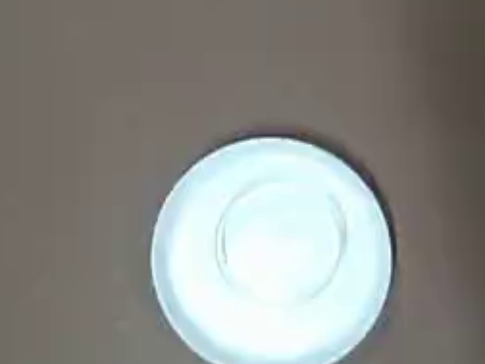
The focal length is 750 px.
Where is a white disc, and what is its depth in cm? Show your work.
Position in the image: (274, 235)
Endpoints: (153, 259), (391, 259)
Size in pixels = 391 − 153 = 238 px
True size ≈ 18.6 cm
Distance from the camera = focal length × true size / size in pixels = 750 × 18.6 / 238 = 58.6 cm
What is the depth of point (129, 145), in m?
0.594
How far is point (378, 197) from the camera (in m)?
0.584
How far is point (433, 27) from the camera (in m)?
0.581
